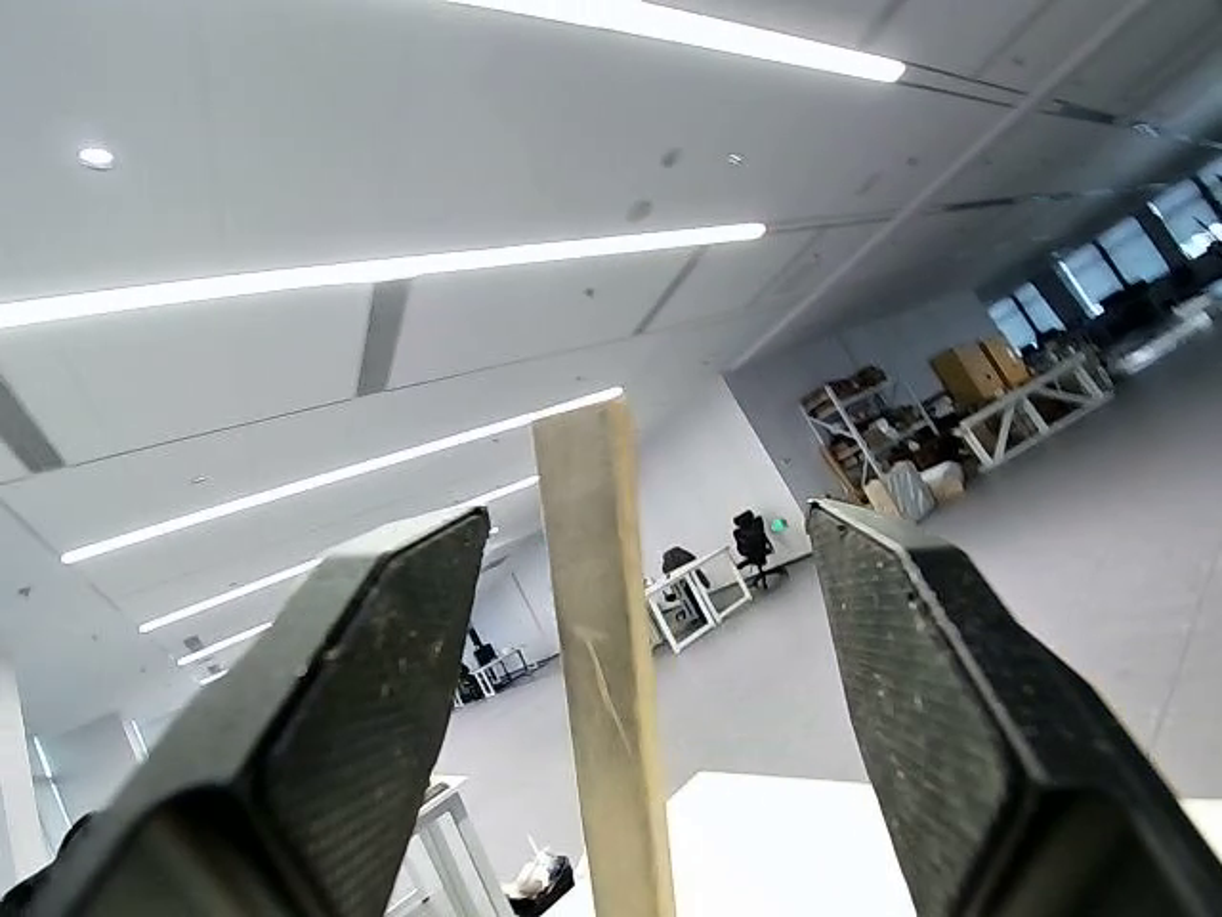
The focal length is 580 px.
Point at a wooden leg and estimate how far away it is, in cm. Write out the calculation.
Position in the image: (610, 669)
Edge pixels: (565, 667), (652, 657)
Apparent span = √((652 - 565)² + (667 - 657)²) = 88 px
Physical span ≈ 1.5 cm
Depth = focal length · physical span / apparent span = 580 · 1.5 / 88 = 9.9 cm
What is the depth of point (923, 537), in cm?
7.3
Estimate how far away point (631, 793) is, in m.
0.100
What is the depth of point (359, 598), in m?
0.064
